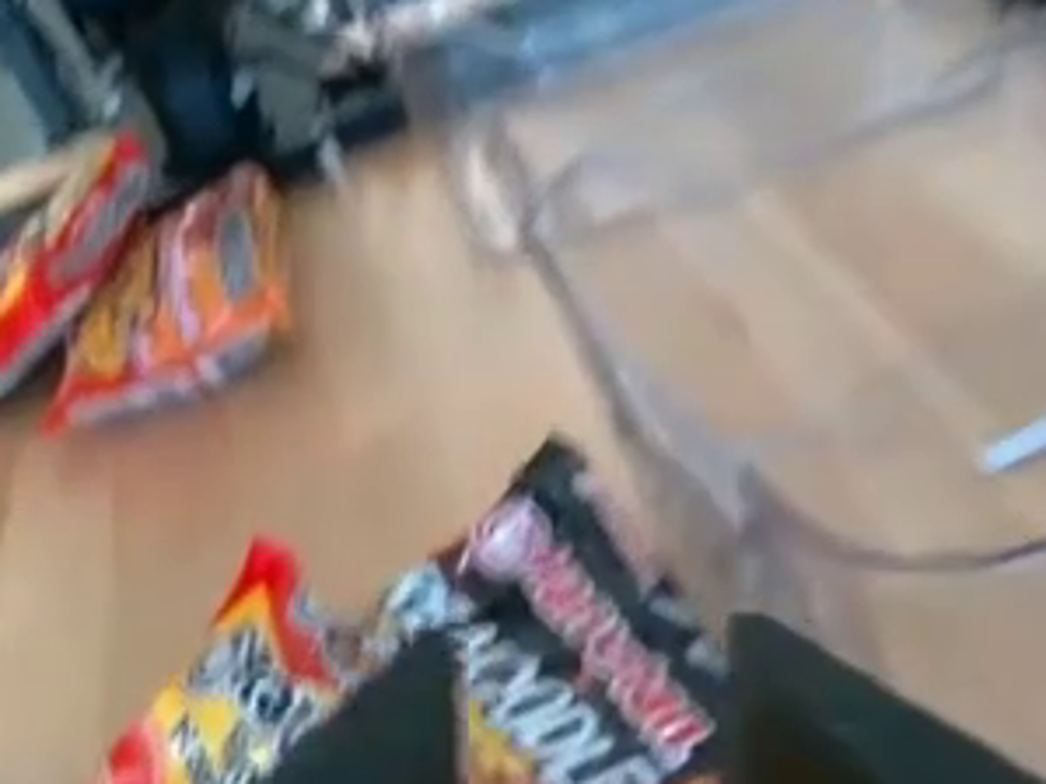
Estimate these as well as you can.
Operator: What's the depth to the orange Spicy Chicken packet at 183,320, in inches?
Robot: 18.3in
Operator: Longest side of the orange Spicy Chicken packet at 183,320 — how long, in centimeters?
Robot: 13.0cm
